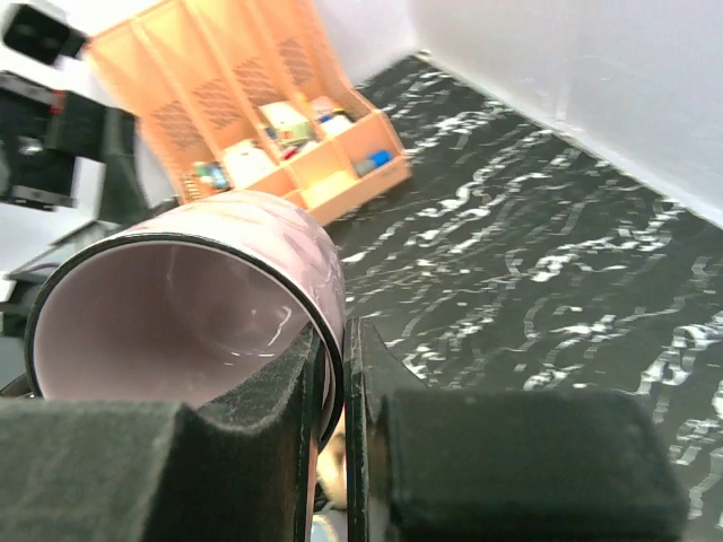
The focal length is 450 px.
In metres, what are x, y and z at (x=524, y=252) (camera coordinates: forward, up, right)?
(0.556, 0.029, 0.203)

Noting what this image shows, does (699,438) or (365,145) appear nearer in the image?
(699,438)

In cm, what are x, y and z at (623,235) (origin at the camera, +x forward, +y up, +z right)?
(53.2, 4.8, 31.5)

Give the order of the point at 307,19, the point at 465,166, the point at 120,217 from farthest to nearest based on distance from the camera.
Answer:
the point at 307,19 > the point at 465,166 > the point at 120,217

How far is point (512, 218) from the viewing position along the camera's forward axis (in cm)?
59.2

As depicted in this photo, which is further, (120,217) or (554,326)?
(554,326)

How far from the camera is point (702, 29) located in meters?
0.44

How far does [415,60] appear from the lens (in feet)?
2.92

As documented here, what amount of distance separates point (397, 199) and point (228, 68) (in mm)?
353

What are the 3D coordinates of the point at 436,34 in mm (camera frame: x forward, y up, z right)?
(834, 455, 140)

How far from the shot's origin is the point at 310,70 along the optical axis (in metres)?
0.82

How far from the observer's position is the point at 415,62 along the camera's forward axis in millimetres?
885

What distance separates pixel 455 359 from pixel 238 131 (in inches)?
23.78

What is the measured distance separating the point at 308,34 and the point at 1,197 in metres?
0.58

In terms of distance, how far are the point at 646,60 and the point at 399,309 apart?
1.331ft

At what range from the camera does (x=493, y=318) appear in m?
0.51

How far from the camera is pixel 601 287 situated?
1.642ft

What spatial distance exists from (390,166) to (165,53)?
0.41 m

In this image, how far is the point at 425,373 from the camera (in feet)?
1.64

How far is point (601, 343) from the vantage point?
0.46 metres

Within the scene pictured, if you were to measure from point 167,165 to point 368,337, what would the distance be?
27.96 inches

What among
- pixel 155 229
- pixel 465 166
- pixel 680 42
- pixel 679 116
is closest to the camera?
pixel 155 229

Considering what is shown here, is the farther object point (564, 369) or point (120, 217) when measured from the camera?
point (564, 369)
